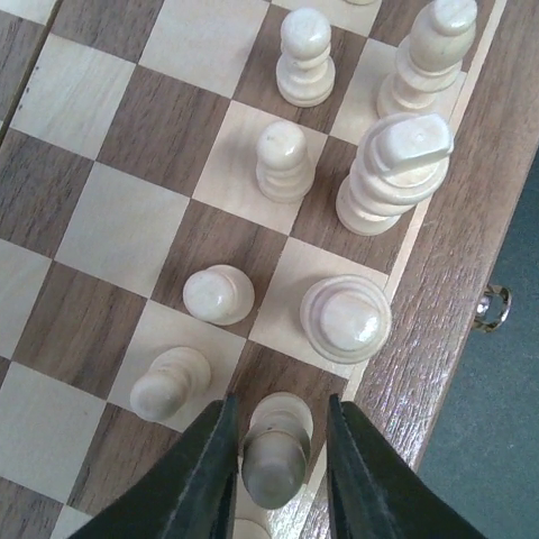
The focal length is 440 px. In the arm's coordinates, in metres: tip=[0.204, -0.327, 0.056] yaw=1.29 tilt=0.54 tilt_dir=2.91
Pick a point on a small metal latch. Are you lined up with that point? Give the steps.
Small metal latch: pixel (493, 305)
Where the gripper would land: (284, 424)
Offset right in the image ~ 0.062 m
Offset up in the image ~ 0.026 m
Image right, in the arm's axes = (cos(yaw), sin(yaw)) = (cos(1.29), sin(1.29)) = (0.277, 0.961)
Image up, in the arm's axes = (-sin(yaw), cos(yaw)) = (-0.961, 0.277)
Move = offset right * image right + offset up * image up = 0.062 * (0.277, 0.961) + 0.026 * (-0.961, 0.277) = (-0.008, 0.067) m
New position = tip + move = (0.204, -0.327) + (-0.008, 0.067) = (0.196, -0.260) m
Length of the move = sqrt((-0.008)**2 + 0.067**2) = 0.067 m
Lined up (within 0.02 m)? 0.067 >= 0.02, so no
